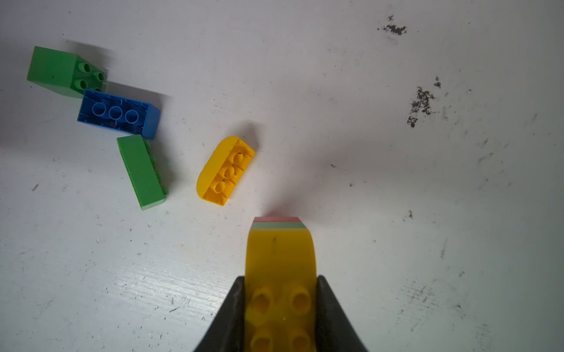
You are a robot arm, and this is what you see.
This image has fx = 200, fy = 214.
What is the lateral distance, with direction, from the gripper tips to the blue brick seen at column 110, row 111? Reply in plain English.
16.9 cm left, approximately.

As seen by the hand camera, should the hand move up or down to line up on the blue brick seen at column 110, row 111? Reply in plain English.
Up, in the camera frame.

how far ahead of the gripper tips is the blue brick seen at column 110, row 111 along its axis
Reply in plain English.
Close to 13.6 cm.

